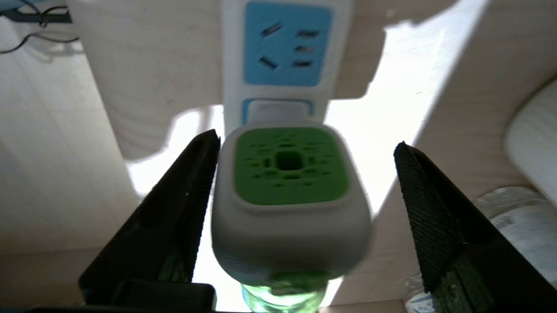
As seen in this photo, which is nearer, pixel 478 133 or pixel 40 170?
pixel 478 133

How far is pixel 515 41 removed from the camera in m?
0.168

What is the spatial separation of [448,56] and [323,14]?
3.75 inches

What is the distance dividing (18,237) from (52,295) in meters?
0.348

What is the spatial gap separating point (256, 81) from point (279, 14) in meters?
0.031

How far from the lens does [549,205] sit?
0.229 m

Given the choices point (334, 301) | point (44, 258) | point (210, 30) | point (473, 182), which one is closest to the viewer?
point (210, 30)

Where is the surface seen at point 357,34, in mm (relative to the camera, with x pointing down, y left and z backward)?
(-65, -42, -155)

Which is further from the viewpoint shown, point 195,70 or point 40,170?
point 40,170

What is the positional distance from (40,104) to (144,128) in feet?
3.875

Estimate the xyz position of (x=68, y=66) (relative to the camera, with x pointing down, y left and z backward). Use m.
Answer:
(-0.302, 0.701, -0.982)

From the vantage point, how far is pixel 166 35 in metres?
0.145

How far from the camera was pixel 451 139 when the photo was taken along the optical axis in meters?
0.216

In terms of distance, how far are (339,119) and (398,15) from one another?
6.9 centimetres

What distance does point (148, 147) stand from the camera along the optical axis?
193 mm

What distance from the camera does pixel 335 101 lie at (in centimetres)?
18.3

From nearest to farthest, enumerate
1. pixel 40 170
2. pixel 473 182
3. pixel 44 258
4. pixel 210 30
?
pixel 210 30 < pixel 473 182 < pixel 40 170 < pixel 44 258

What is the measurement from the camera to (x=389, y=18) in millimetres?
151

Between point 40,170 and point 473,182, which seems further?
point 40,170

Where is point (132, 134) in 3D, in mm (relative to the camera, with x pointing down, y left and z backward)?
(-14, 93, -188)

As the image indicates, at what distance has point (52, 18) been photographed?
0.664 meters

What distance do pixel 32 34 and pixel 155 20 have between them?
1.076m

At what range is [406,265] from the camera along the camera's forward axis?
13.78 inches
